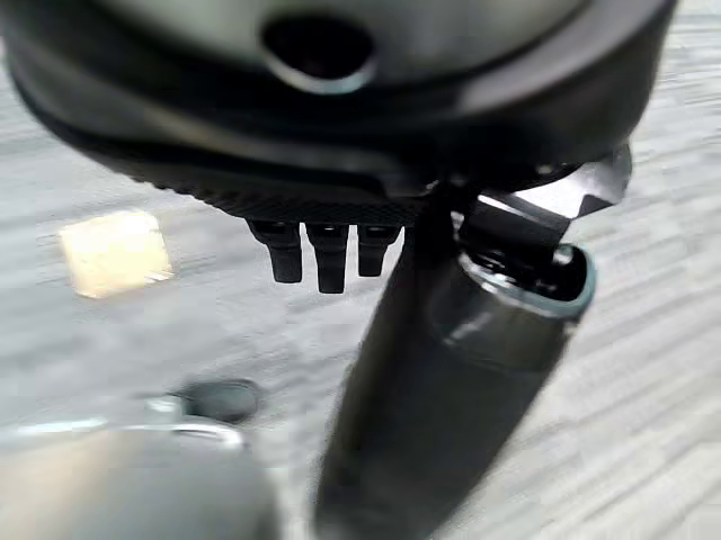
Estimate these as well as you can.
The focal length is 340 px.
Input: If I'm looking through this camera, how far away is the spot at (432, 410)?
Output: approx. 82 mm
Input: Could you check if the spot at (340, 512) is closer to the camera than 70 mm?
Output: no
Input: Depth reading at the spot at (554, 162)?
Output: approx. 63 mm
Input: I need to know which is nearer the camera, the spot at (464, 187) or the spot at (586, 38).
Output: the spot at (586, 38)
